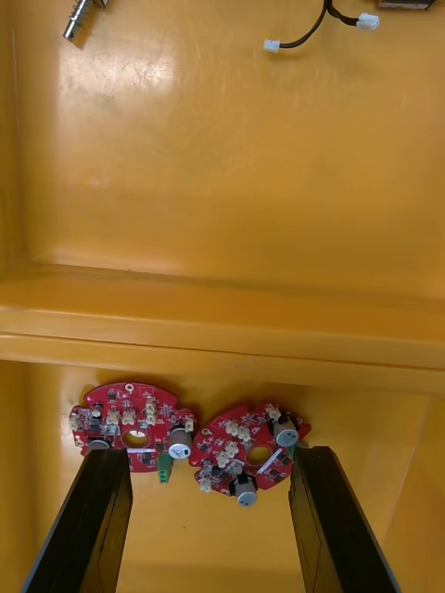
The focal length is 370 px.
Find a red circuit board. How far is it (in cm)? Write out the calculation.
Pixel: (120, 410)
Edge pixels: (75, 406), (168, 436)
Size in the image = sqrt((168 - 75)**2 + (436 - 406)**2) = 98 px
Real size ~ 7.0 cm
Depth = focal length * real size / size in the image = 370 * 7.0 / 98 = 26.4 cm
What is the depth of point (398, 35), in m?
0.201
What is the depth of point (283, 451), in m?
0.276
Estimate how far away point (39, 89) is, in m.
0.207
